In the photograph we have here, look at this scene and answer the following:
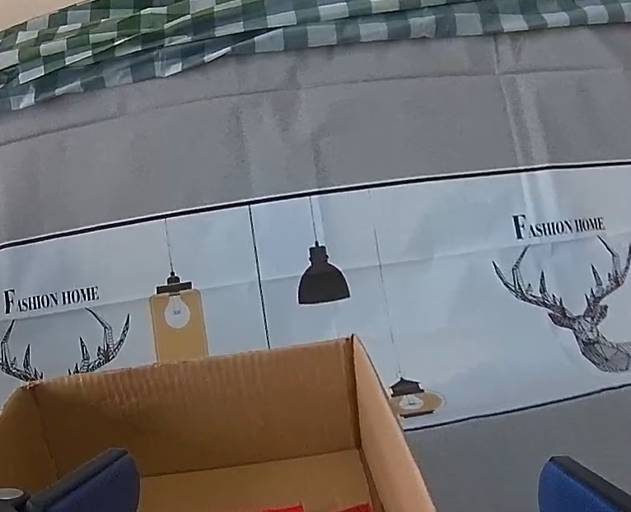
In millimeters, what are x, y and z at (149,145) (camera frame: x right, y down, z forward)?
(-193, -131, 695)

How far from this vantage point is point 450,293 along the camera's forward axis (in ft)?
2.280

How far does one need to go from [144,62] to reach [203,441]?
1.462 ft

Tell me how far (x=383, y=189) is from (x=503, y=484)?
14.39 inches

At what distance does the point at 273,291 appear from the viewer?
69.1cm

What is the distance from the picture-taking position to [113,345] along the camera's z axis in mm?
681

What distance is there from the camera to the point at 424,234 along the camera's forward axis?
0.701 meters

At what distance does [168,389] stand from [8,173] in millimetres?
403

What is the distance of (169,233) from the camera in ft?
2.273

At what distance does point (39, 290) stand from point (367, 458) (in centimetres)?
45.1

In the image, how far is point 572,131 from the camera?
71.7cm

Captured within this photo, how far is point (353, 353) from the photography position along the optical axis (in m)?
0.468

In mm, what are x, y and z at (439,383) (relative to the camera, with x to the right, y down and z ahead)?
(133, 135, 641)

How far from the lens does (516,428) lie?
0.531m

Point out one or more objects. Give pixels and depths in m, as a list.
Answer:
- checked cloth (329, 0): 0.695 m
